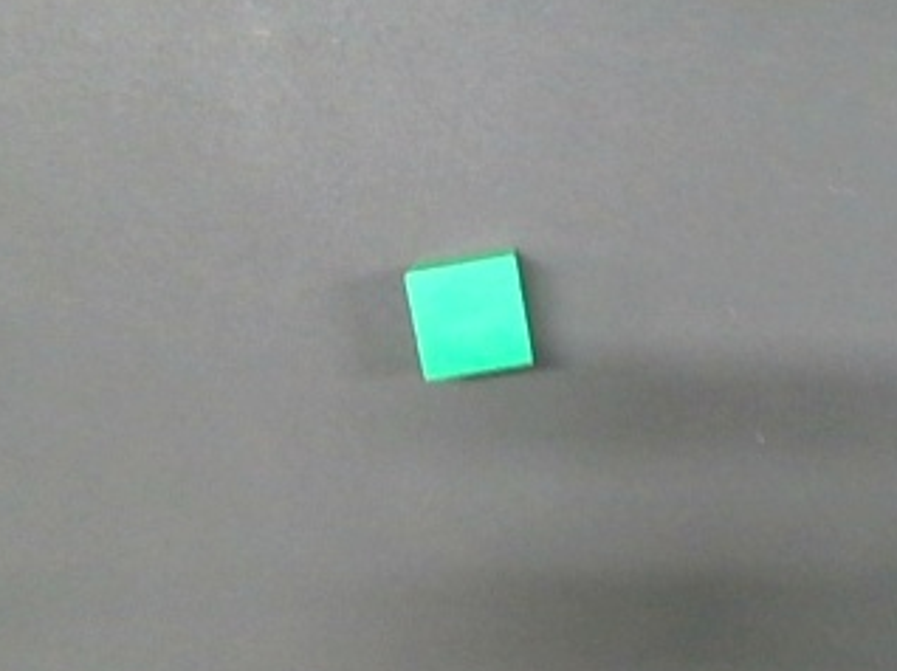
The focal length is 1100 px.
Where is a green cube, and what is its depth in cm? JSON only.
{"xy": [466, 303], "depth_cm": 33.8}
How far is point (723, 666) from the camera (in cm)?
40.2
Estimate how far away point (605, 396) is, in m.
0.377
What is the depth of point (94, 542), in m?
0.388
